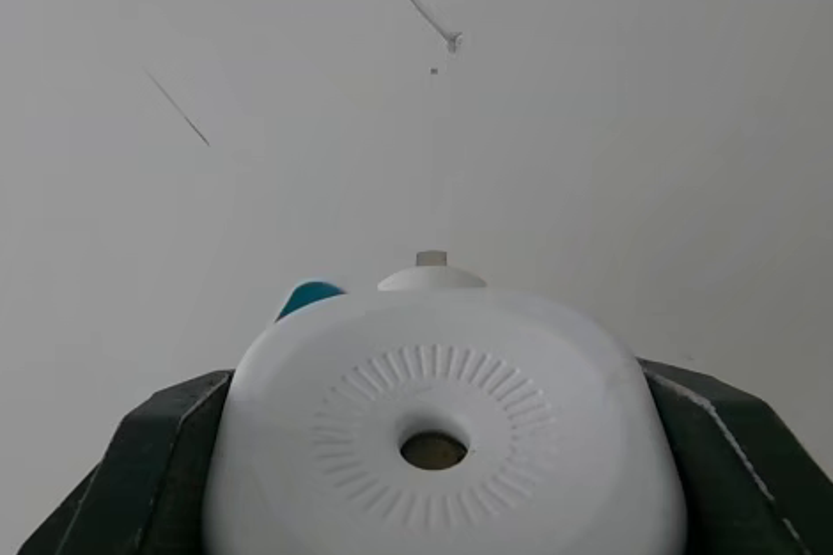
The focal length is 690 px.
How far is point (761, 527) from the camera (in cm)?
6.3
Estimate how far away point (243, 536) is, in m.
0.073
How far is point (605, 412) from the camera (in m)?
0.081
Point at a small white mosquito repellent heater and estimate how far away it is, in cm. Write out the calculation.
Location: (445, 518)
Edges: (206, 502), (681, 502)
Size in pixels = 681 − 206 = 475 px
Physical size ≈ 5.2 cm
Depth = focal length × physical size / size in pixels = 690 × 5.2 / 475 = 7.6 cm
